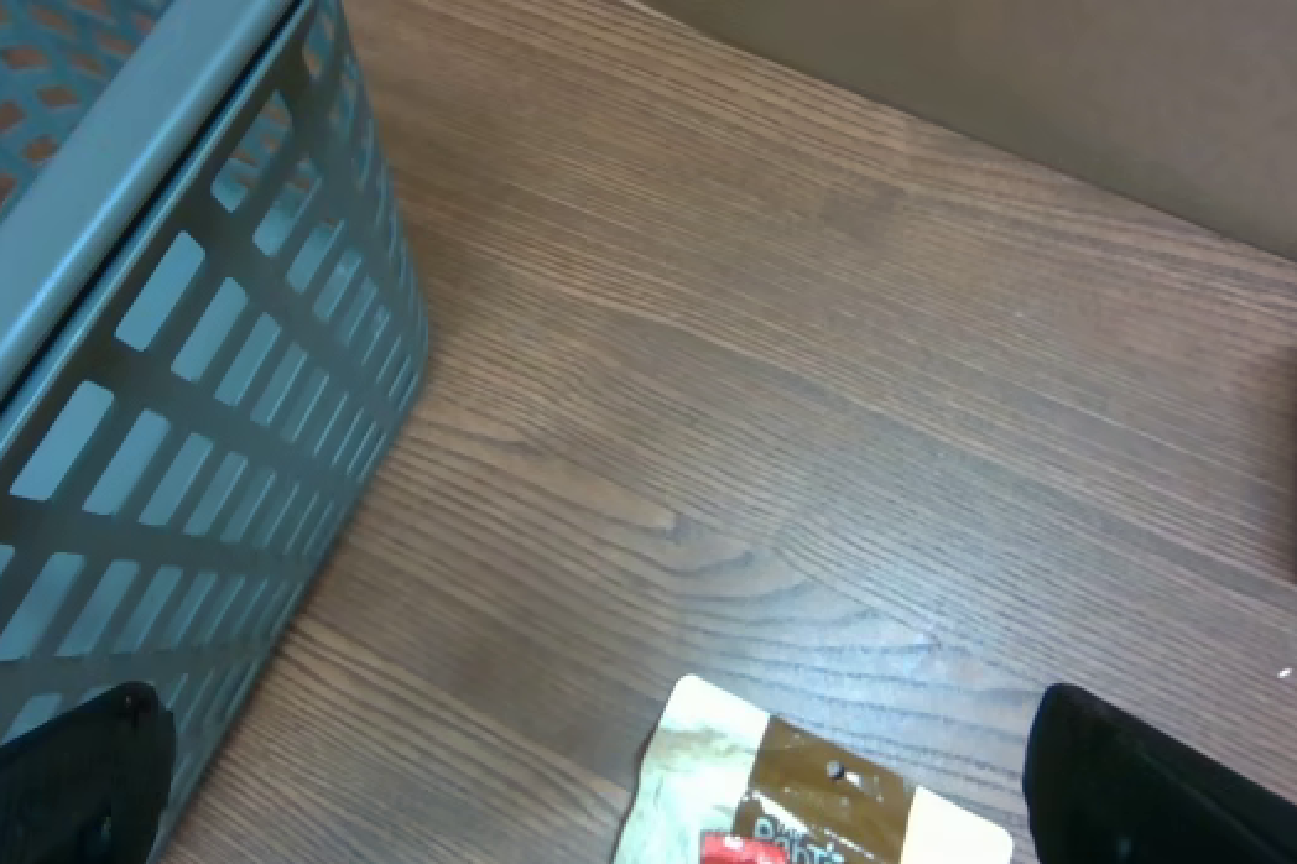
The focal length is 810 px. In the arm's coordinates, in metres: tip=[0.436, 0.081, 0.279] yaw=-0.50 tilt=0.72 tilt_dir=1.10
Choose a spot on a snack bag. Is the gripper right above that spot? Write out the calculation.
Snack bag: at (743, 778)
Going straight down, the gripper lands at: (600, 685)
Error right in the picture ≈ 0.063 m
Error up in the picture ≈ -0.038 m
Picture right, in the arm's axes = (cos(yaw), sin(yaw)) = (cos(-0.50), sin(-0.50)) = (0.878, -0.479)
Picture up, in the arm's axes = (-sin(yaw), cos(yaw)) = (0.479, 0.878)
Move = error right * picture right + error up * picture up = 0.063 * (0.878, -0.479) + (-0.038) * (0.479, 0.878) = (0.037, -0.064) m
Target = tip + move = (0.436, 0.081) + (0.037, -0.064) = (0.473, 0.017) m
Distance to move = sqrt(0.037^2 + (-0.064)^2) = 0.074 m
Lined up (within 0.02 m)? 0.074 >= 0.02, so no
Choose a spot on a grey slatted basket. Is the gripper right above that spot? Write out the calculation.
Grey slatted basket: at (100, 459)
Going straight down, the gripper lands at: (600, 685)
Error right in the picture ≈ -0.108 m
Error up in the picture ≈ 0.050 m
Picture right, in the arm's axes = (cos(yaw), sin(yaw)) = (cos(-0.50), sin(-0.50)) = (0.878, -0.479)
Picture up, in the arm's axes = (-sin(yaw), cos(yaw)) = (0.479, 0.878)
Move = error right * picture right + error up * picture up = -0.108 * (0.878, -0.479) + 0.050 * (0.479, 0.878) = (-0.071, 0.096) m
Target = tip + move = (0.436, 0.081) + (-0.071, 0.096) = (0.365, 0.177) m
Distance to move = sqrt((-0.071)^2 + 0.096^2) = 0.119 m
Lined up (within 0.02 m)? 0.119 >= 0.02, so no
